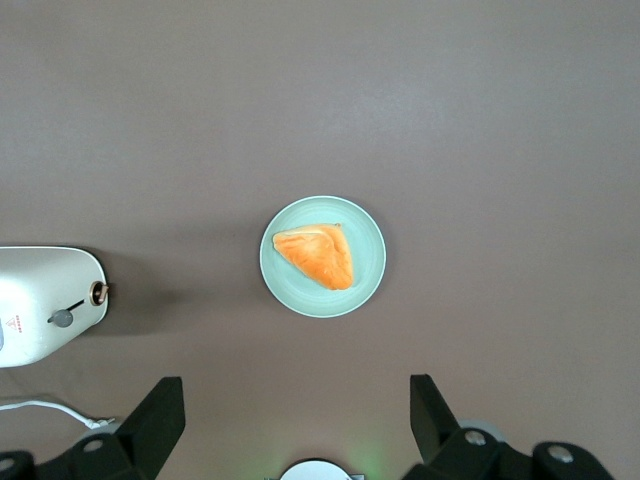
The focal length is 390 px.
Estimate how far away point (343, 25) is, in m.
0.57
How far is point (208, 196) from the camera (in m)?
0.62
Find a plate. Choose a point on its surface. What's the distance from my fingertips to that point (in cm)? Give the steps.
Where the fingertips would meet: at (300, 373), depth ≈ 15.5 cm
Plate: at (290, 285), depth ≈ 63.5 cm
Forward = object depth − fingertip depth = 63.5 − 15.5 = 48.0 cm
Right of the fingertips ≈ -4.6 cm
Down from the fingertips ≈ 2.0 cm
Distance = √(forward² + right² + down²) = √(48.0² + (-4.6)² + 2.0²) = 48.3 cm
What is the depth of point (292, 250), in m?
0.60
